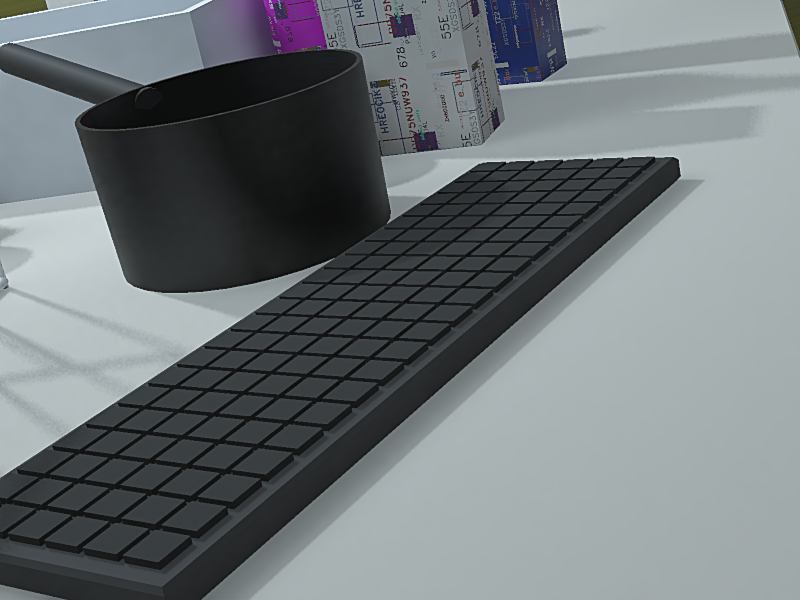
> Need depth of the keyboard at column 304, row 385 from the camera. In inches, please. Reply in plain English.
Looks like 21.0 inches.
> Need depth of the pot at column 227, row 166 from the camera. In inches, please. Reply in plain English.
Looks like 27.6 inches.
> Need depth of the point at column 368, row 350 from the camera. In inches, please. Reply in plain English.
Looks like 21.9 inches.
